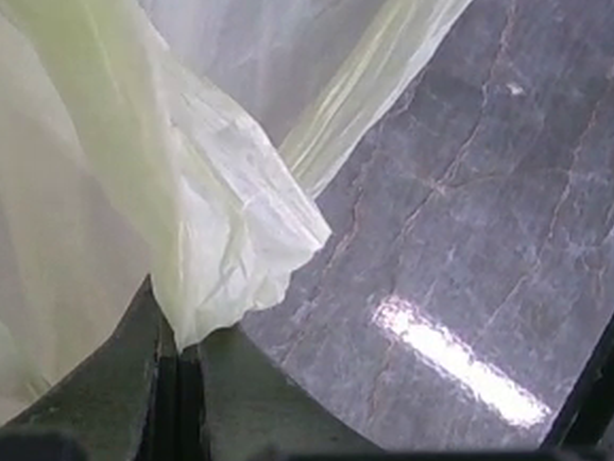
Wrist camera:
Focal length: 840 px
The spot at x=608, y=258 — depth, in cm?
44.8
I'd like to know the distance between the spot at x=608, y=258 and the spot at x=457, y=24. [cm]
15.5
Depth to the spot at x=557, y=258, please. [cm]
42.8
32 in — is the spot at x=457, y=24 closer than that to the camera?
yes
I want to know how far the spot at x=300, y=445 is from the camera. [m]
0.079
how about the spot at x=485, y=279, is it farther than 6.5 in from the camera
yes
